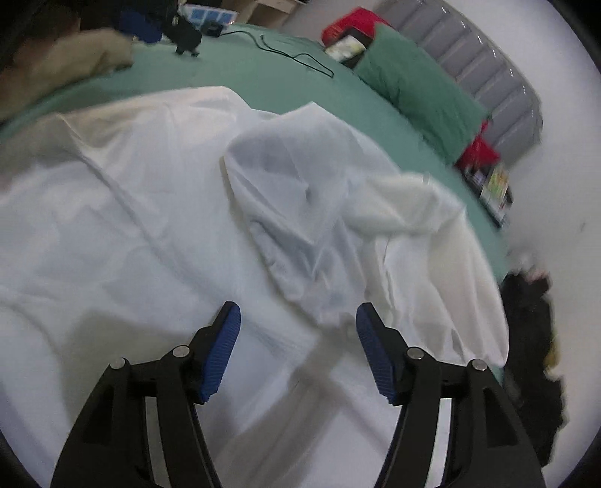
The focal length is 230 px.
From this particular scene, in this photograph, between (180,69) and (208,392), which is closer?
(208,392)

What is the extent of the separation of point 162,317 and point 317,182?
12.1cm

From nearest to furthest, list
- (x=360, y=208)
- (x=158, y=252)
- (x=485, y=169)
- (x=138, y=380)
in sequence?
1. (x=138, y=380)
2. (x=158, y=252)
3. (x=360, y=208)
4. (x=485, y=169)

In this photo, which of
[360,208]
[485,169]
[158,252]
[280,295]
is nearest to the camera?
[158,252]

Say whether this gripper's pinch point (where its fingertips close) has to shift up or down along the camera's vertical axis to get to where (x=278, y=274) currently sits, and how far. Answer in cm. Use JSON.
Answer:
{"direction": "up", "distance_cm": 2.3}

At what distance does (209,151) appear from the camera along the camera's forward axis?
0.430 ft

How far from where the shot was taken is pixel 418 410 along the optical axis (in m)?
0.046

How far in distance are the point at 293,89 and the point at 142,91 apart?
0.655 ft

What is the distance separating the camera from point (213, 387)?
0.067 m

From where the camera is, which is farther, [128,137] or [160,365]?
[128,137]

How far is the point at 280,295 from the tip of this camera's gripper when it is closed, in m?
0.019

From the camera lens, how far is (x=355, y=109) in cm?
34.2

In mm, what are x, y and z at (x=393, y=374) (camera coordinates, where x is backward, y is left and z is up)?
(-64, -32, -42)

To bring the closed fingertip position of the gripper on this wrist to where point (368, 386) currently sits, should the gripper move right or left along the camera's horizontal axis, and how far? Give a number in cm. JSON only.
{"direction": "right", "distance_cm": 3.8}

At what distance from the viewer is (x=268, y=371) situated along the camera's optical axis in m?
0.098

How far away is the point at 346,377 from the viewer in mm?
108

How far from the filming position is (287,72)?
0.983 ft

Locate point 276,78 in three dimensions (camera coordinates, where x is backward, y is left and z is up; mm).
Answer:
(-260, 31, 240)

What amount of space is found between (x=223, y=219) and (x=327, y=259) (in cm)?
6.4

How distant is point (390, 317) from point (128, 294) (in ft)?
0.482

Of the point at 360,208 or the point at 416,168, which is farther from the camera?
the point at 416,168

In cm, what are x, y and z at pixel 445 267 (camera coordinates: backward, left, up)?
(-16.7, -12.4, -1.6)

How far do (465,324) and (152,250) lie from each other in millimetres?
225

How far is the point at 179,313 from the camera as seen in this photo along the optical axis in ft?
0.303

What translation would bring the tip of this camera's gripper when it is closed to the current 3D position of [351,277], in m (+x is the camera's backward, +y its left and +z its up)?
(-0.011, -0.032, 0.019)

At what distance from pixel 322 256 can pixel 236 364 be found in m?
0.076

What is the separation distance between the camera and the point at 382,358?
0.075 meters
